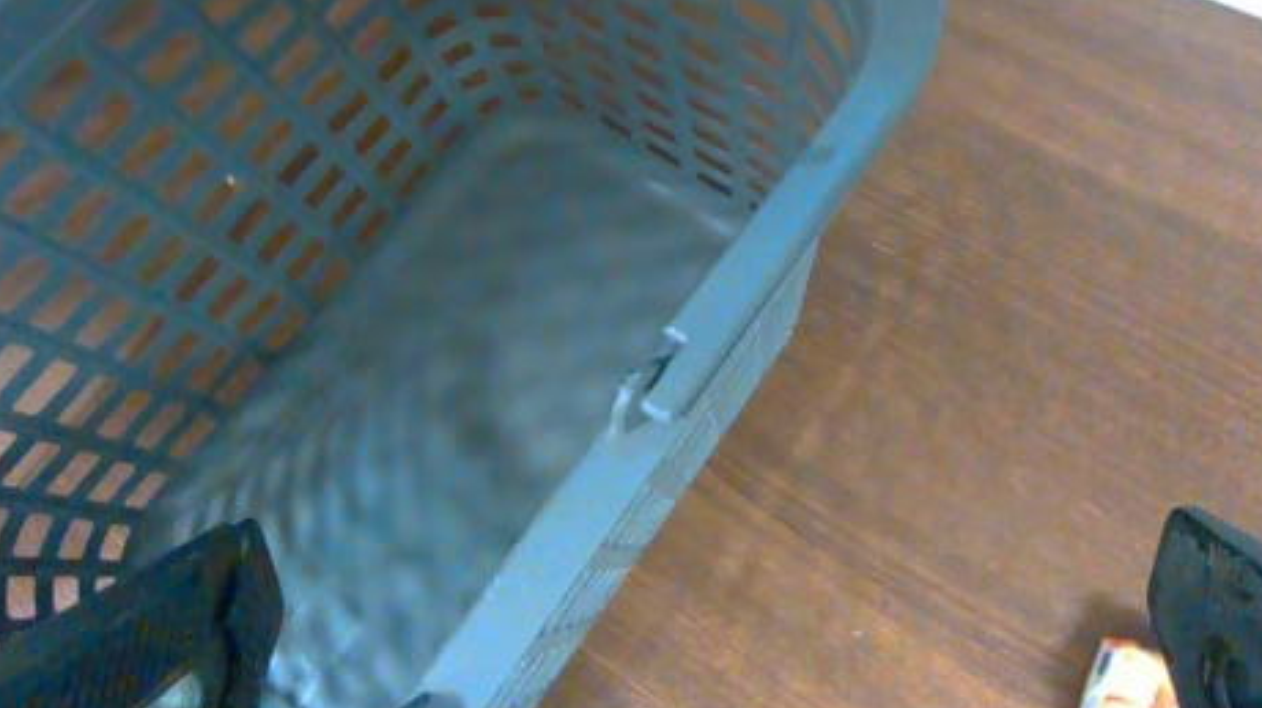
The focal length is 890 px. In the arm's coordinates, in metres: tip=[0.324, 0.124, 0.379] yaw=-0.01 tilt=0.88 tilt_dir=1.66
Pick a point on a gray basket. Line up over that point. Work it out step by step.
Gray basket: at (355, 163)
Going straight down, the gripper lands at: (805, 628)
Offset right in the picture ≈ -0.231 m
Offset up in the picture ≈ 0.227 m
Picture right, in the arm's axes = (cos(yaw), sin(yaw)) = (cos(-0.01), sin(-0.01)) = (1.000, -0.010)
Picture up, in the arm's axes = (-sin(yaw), cos(yaw)) = (0.010, 1.000)
Move = offset right × picture right + offset up × picture up = -0.231 × (1.000, -0.010) + 0.227 × (0.010, 1.000) = (-0.229, 0.229) m
Goal = tip + move = (0.324, 0.124) + (-0.229, 0.229) = (0.095, 0.353) m
Length of the move = √((-0.229)² + 0.229²) = 0.324 m
Lined up before moving (within 0.02 m)? 0.324 ≥ 0.02, so no
